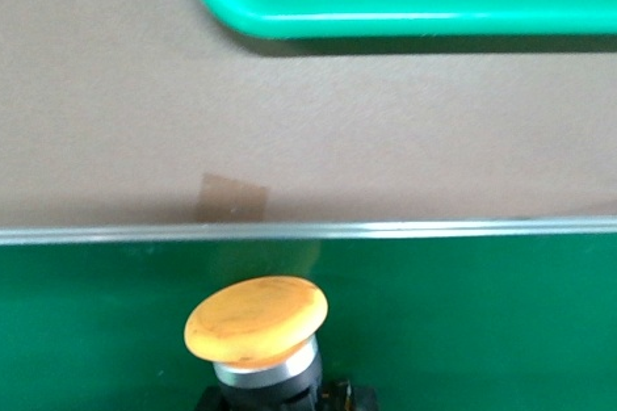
Would you say the yellow button is wider than 7 centimeters? Yes or no? No.
